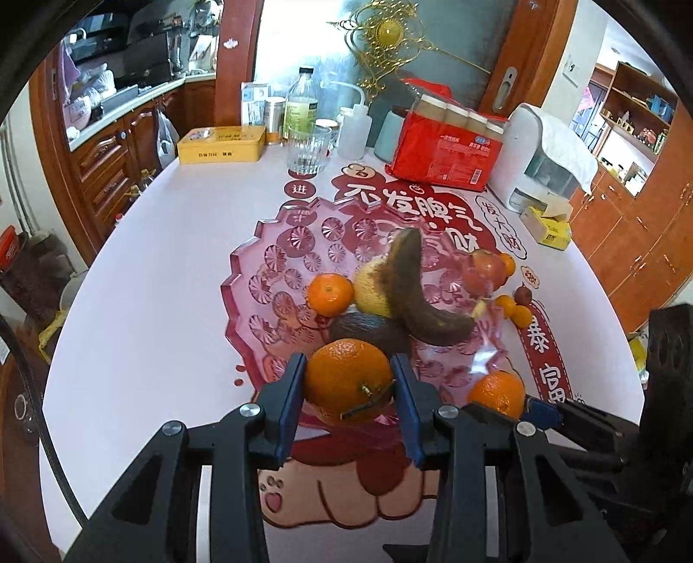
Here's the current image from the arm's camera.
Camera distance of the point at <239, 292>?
~216 mm
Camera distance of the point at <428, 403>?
~83 mm
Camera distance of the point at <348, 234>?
~321 mm
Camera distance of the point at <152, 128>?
~1080 mm
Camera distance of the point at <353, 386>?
~100 mm
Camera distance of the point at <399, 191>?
~497 mm
